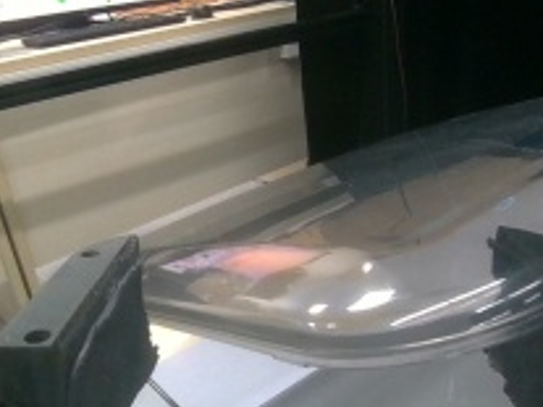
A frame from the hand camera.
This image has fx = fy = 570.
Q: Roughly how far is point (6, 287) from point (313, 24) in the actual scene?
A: Approx. 3.2 feet.
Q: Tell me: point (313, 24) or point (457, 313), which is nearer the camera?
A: Point (457, 313).
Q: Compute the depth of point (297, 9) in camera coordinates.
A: Approx. 4.3 feet.
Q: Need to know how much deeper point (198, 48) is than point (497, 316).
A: Approx. 3.4 feet.
